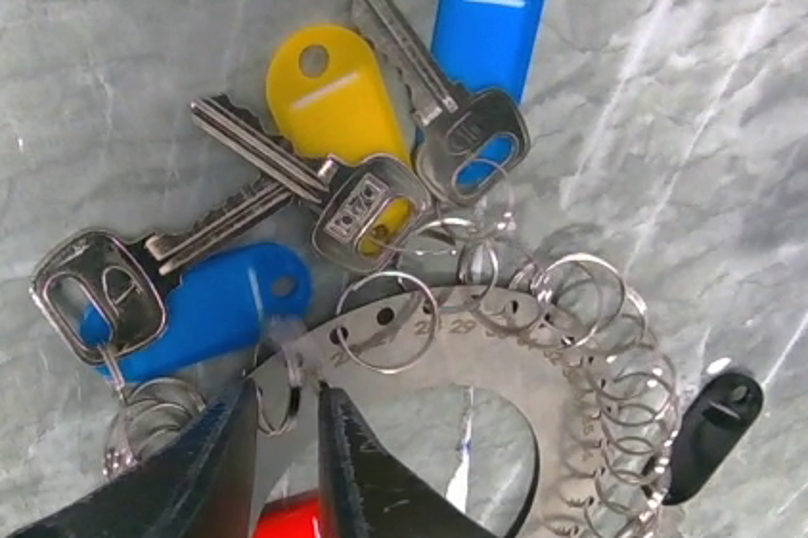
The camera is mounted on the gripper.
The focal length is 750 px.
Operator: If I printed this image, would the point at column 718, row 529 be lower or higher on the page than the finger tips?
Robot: Lower.
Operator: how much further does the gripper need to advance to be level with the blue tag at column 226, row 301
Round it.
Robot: 2 cm.
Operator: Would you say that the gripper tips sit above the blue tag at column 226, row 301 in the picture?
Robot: No.
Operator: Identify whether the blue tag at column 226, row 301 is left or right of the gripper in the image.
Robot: Left.
